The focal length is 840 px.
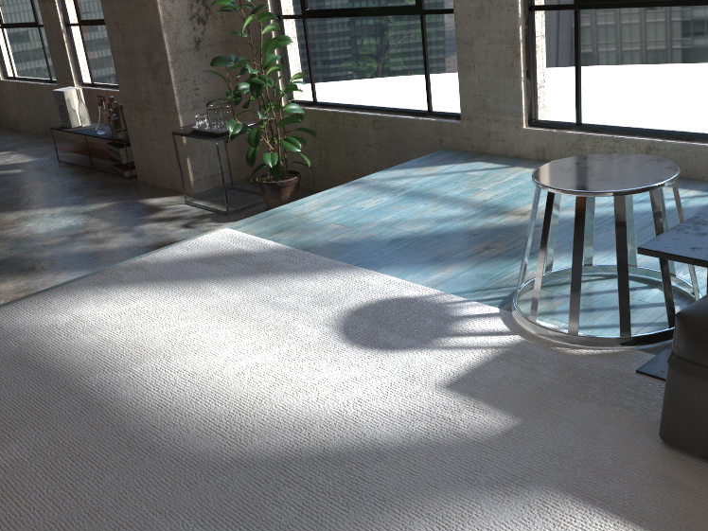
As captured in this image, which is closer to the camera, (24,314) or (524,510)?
(524,510)

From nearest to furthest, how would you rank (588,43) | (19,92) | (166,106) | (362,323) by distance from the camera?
(362,323)
(588,43)
(166,106)
(19,92)

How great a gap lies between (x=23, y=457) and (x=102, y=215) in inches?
168

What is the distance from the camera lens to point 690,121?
13.4 feet

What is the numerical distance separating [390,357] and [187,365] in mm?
679

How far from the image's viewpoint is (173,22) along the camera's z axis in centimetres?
626

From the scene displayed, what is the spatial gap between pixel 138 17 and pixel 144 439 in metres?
4.81

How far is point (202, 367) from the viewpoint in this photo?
2.76m

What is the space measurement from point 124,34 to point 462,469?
5553 mm

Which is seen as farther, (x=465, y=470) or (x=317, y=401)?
(x=317, y=401)

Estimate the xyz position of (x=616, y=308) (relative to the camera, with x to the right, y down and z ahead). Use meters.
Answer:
(0.89, 0.14, 2.86)

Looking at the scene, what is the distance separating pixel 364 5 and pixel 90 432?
12.5 feet

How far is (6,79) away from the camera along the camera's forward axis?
1058 centimetres

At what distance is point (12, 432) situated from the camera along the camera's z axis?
249cm

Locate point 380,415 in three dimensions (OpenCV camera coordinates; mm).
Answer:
(73, 422, 2370)

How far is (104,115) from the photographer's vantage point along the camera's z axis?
25.2 ft

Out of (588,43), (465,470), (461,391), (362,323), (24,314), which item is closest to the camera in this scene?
(465,470)

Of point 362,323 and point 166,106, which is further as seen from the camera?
point 166,106

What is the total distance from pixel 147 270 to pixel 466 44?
2.33 metres

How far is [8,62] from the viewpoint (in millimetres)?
10456

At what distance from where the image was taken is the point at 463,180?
453cm

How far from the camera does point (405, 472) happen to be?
2.10 metres

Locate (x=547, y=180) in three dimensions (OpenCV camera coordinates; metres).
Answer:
(0.61, -0.27, 2.68)
